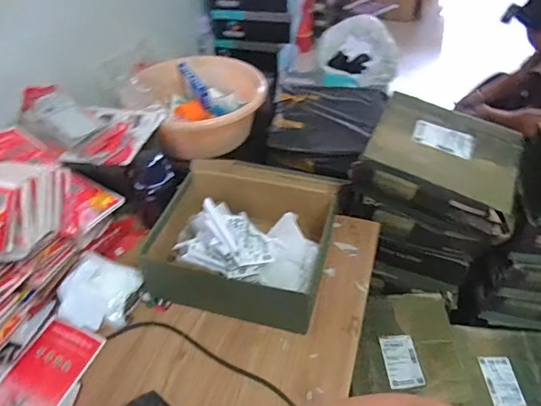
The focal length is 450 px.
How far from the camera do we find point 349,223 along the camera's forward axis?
3.389 feet

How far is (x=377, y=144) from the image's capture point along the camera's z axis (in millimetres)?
1014

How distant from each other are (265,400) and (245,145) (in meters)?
0.85

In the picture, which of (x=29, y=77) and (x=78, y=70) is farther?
(x=78, y=70)

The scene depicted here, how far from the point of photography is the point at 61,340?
2.625ft

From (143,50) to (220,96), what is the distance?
0.40 meters

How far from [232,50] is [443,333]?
1.49 metres

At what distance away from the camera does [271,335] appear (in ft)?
2.67

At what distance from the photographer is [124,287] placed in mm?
840

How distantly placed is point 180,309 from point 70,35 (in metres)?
0.89

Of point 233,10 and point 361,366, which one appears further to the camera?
point 233,10

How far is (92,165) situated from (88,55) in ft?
1.60

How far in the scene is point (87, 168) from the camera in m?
1.00

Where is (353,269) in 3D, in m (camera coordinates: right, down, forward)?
(0.169, 0.136, 0.909)

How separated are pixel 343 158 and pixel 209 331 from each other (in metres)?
0.80

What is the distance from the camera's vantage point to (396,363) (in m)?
1.02

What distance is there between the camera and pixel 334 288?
88.0cm

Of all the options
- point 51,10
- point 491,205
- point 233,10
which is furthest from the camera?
point 233,10

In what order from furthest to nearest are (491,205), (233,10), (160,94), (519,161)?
(233,10)
(160,94)
(519,161)
(491,205)

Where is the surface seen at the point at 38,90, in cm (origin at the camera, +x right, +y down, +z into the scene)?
(-59.4, -28.9, 114.1)

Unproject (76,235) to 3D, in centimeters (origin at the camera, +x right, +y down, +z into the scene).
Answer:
(-38.3, 6.4, 87.5)

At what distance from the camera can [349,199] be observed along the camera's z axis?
1097mm

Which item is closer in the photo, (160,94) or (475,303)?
(475,303)
